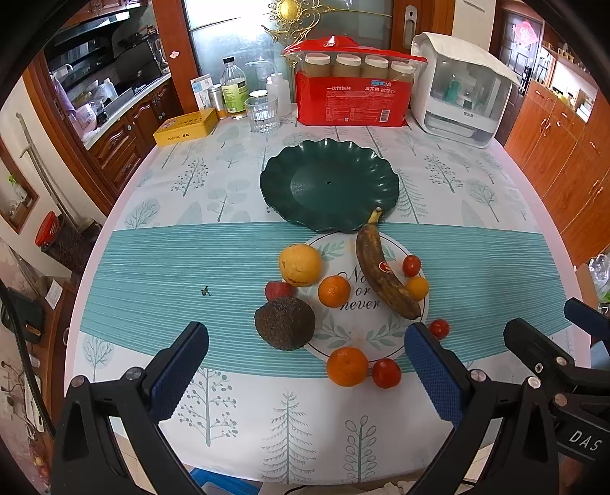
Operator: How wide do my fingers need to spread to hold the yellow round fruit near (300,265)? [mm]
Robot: That'd be about 53 millimetres.
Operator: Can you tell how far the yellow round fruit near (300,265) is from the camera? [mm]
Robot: Close to 273 millimetres.
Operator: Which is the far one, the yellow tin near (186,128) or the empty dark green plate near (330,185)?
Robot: the yellow tin
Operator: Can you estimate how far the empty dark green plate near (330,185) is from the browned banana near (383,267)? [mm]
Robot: ~188 millimetres
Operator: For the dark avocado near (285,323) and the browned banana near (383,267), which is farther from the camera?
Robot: The farther one is the browned banana.
